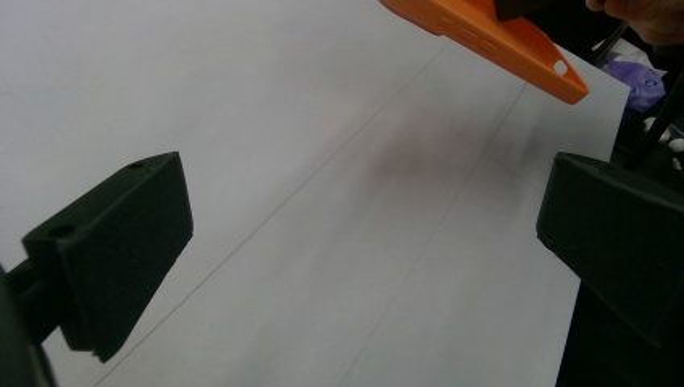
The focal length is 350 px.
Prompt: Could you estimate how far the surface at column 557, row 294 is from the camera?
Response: 249 mm

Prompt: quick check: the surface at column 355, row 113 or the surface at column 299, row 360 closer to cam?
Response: the surface at column 299, row 360

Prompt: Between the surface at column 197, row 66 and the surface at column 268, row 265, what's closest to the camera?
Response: the surface at column 268, row 265

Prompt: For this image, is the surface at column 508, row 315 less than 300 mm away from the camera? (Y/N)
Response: Y

